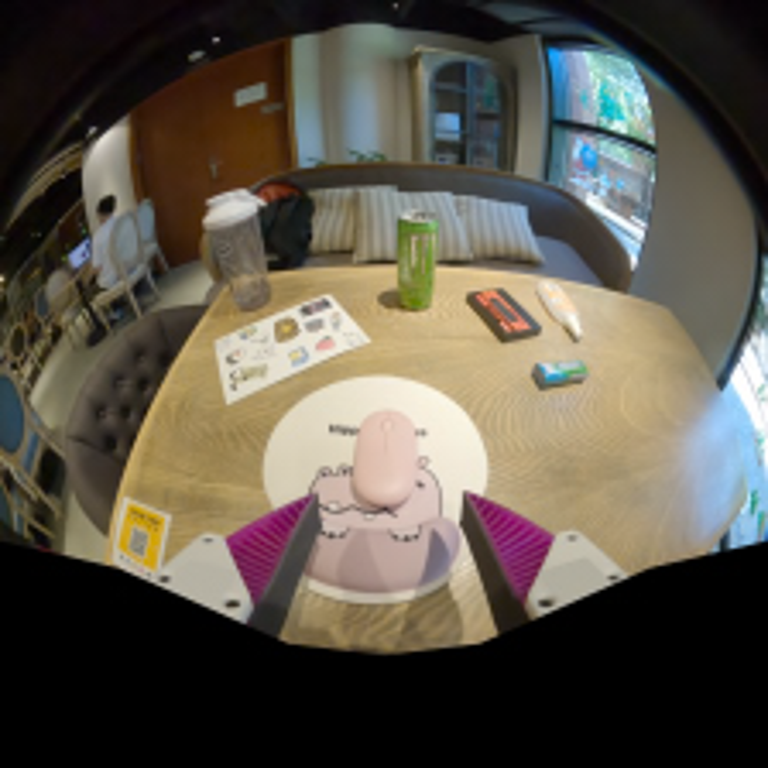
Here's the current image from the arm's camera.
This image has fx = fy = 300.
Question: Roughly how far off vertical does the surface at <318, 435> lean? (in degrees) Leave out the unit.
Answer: 89

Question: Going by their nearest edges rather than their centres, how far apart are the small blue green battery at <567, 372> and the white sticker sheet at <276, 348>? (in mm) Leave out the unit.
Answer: 228

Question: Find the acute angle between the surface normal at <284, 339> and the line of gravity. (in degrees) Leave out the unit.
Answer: 1

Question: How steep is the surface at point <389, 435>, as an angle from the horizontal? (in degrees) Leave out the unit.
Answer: 12

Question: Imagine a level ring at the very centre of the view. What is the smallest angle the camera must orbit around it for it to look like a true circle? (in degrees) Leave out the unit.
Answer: 41

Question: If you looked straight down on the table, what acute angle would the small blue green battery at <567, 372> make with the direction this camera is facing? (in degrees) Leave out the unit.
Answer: 90

